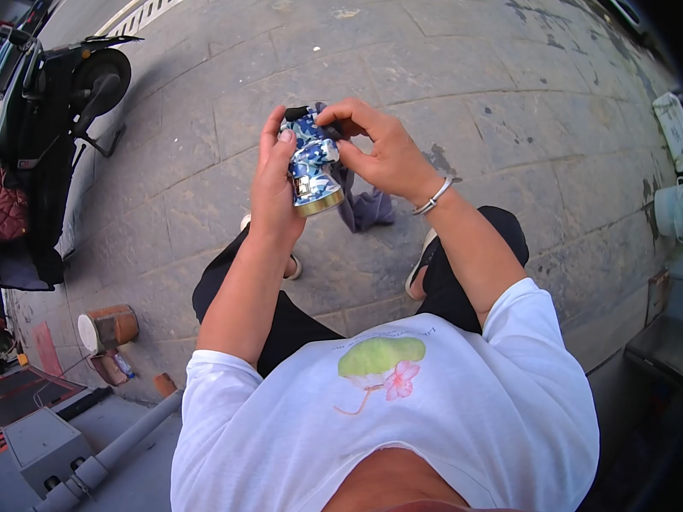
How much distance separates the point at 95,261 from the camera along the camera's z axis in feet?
3.017

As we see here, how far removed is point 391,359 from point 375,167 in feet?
0.681

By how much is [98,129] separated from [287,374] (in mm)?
1681

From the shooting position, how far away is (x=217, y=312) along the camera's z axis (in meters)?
0.287

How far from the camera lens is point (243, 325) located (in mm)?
292

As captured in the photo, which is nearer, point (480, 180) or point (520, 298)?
point (520, 298)

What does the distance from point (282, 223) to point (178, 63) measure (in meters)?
1.305

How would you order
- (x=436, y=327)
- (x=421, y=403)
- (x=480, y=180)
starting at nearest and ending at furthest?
(x=421, y=403)
(x=436, y=327)
(x=480, y=180)

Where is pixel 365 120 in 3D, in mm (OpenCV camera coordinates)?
(24, -122, 216)

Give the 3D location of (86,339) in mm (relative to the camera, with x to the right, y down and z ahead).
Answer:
(-987, 335, 631)

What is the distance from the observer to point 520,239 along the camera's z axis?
360 mm

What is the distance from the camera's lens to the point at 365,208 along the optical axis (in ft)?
2.391

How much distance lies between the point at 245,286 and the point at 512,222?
0.406 metres

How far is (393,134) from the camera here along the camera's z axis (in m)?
0.218

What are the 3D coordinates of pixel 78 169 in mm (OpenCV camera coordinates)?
(-1567, -542, 924)

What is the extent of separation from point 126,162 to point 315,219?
97.9 centimetres

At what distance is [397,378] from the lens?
257 mm

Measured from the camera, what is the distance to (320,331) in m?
0.511

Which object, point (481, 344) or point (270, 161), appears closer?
point (270, 161)

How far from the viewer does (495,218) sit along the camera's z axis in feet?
1.220

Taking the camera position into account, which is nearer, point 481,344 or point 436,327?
point 481,344

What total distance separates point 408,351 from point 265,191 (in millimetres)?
231

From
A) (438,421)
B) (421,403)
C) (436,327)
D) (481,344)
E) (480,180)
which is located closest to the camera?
(438,421)
